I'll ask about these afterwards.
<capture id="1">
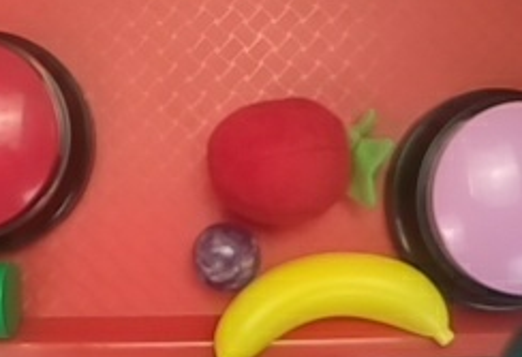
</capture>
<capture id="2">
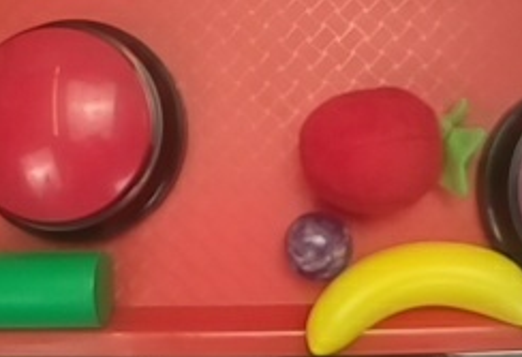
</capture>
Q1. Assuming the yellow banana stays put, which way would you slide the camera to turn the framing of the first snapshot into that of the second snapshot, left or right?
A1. Left.

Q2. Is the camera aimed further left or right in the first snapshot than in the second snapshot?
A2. Right.

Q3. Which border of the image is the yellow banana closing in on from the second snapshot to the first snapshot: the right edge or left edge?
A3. Left edge.

